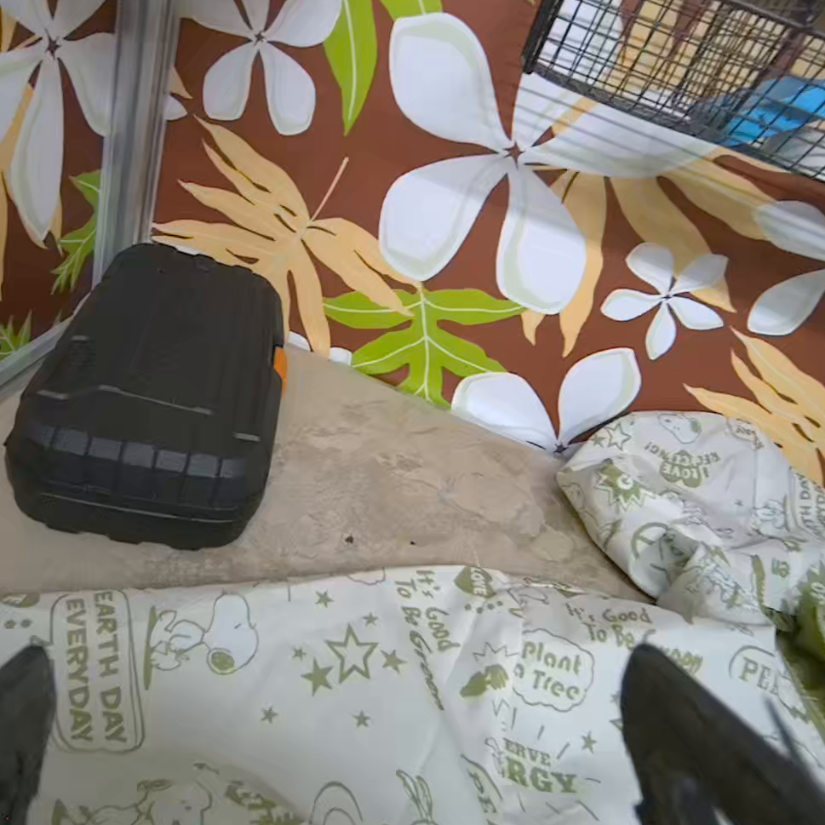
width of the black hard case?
136 mm
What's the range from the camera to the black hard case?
295 mm
